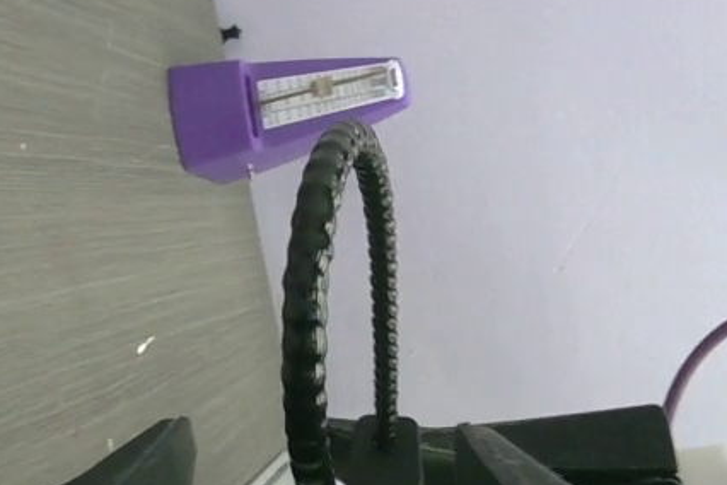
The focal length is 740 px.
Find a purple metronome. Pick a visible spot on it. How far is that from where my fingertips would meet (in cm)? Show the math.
Where the fingertips would meet: pixel (318, 436), depth ≈ 14.9 cm
Purple metronome: pixel (251, 108), depth ≈ 64.4 cm
Forward = object depth − fingertip depth = 64.4 − 14.9 = 49.5 cm
Right of the fingertips ≈ -6.9 cm
Down from the fingertips ≈ -22.5 cm
Distance = √(forward² + right² + down²) = √(49.5² + (-6.9)² + (-22.5)²) = 54.8 cm
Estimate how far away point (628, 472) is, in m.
0.229
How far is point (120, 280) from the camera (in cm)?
52.7
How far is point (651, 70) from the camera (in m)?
0.732
